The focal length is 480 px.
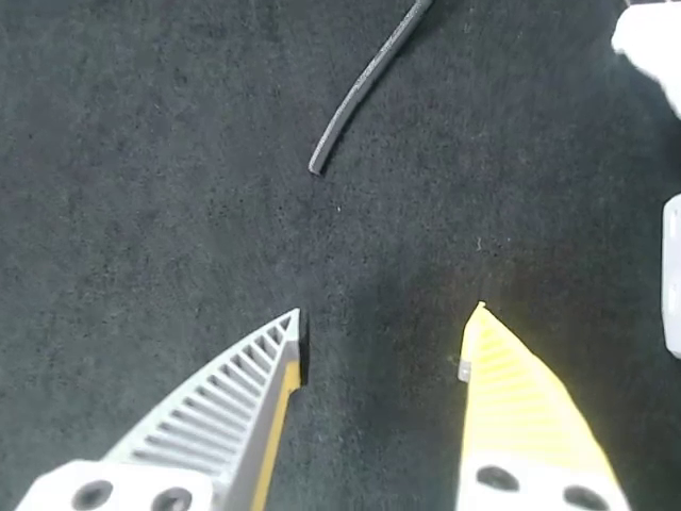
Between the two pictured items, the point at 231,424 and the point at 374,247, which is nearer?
the point at 231,424

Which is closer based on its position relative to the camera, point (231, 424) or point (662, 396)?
point (231, 424)

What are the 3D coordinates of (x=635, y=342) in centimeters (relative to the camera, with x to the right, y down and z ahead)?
(9.4, 2.8, 14.8)

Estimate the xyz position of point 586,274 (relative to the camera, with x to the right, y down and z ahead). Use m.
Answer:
(0.081, 0.008, 0.152)

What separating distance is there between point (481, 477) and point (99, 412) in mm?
132

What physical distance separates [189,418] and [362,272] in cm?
8.1

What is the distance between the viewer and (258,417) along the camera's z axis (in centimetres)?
9.1

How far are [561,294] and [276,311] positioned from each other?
0.091m

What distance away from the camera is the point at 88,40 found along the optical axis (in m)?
0.178

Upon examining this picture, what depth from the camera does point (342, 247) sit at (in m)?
0.160

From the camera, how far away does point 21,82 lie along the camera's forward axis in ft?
0.585

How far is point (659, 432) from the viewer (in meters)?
0.144

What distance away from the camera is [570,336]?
15.0 cm

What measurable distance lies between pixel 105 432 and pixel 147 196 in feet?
0.261

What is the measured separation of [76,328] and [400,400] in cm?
11.1

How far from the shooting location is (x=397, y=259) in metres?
0.158

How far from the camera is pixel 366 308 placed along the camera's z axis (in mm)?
157

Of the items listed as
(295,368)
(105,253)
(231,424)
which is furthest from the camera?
(105,253)

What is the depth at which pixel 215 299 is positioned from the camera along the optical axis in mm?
161

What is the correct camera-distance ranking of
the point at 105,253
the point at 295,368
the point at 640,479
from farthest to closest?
the point at 105,253 → the point at 640,479 → the point at 295,368

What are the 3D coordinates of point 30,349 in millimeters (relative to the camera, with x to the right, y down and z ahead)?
(-101, 34, 165)

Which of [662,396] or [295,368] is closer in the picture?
[295,368]

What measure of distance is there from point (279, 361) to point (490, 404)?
4.4 cm
